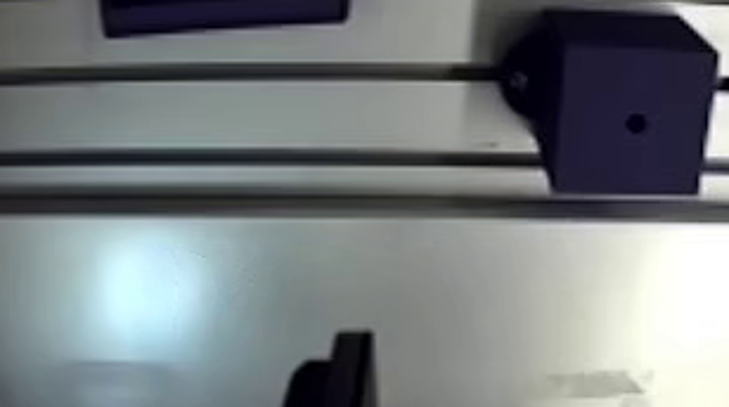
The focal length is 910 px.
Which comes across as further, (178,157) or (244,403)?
(244,403)

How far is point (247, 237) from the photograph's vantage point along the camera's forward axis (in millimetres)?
513

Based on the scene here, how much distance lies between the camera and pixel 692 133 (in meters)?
0.413

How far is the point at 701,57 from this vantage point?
0.396 m

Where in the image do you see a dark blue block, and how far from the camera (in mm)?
[623,98], 407 mm

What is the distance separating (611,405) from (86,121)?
0.367 meters

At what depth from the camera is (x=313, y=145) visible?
49.9cm

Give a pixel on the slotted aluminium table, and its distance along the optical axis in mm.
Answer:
[271,299], 531 mm

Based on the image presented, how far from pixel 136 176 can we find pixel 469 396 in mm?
244

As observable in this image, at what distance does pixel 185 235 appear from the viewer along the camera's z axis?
0.513 metres

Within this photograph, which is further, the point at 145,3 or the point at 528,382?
the point at 528,382

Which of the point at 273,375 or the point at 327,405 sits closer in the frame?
the point at 327,405

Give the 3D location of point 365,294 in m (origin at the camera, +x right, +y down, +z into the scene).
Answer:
(0.001, 0.053, 0.528)

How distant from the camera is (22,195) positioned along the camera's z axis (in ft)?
1.700

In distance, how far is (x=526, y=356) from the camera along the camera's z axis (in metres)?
0.545

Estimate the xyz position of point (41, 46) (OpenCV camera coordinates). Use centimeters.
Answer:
(-18.0, -8.8, 47.8)

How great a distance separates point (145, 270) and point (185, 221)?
4.4 centimetres

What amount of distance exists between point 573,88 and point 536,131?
0.211 feet

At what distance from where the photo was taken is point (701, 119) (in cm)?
40.9
